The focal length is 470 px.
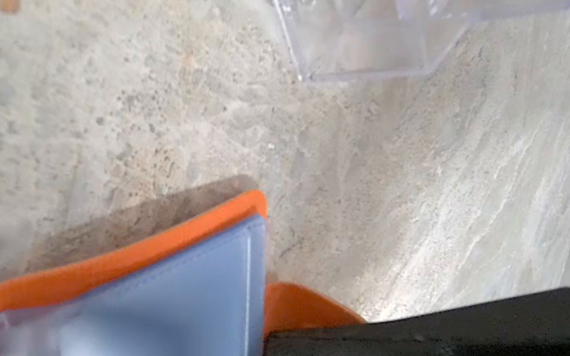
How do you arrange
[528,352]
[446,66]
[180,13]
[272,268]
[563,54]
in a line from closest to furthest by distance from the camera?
[180,13] → [528,352] → [272,268] → [446,66] → [563,54]

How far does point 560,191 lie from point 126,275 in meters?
0.461

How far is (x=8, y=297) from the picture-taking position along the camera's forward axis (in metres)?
0.074

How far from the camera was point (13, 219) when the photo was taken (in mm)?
74

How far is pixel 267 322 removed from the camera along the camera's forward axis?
14.0 centimetres

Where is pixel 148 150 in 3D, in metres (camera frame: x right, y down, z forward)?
(-0.029, -0.005, 0.097)

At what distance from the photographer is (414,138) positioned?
0.672 feet

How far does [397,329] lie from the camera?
0.129 m

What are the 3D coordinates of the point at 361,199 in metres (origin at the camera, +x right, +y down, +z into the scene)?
(0.025, 0.008, 0.179)

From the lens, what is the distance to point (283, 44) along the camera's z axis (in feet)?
0.415

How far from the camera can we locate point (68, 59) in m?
0.079

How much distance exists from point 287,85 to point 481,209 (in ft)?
0.665

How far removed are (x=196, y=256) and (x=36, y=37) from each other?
0.182 ft

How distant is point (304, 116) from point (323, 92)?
0.035 feet

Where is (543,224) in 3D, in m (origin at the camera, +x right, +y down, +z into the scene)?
(0.205, 0.040, 0.447)

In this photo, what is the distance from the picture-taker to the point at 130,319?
9.3 cm

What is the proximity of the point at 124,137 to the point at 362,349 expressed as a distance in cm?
8.2

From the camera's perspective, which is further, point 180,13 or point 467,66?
point 467,66

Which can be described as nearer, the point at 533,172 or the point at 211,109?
the point at 211,109

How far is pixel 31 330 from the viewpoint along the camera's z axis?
0.076 m

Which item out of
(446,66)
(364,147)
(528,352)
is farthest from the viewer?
(446,66)

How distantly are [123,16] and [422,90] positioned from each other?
0.138m

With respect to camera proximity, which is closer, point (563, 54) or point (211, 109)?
point (211, 109)
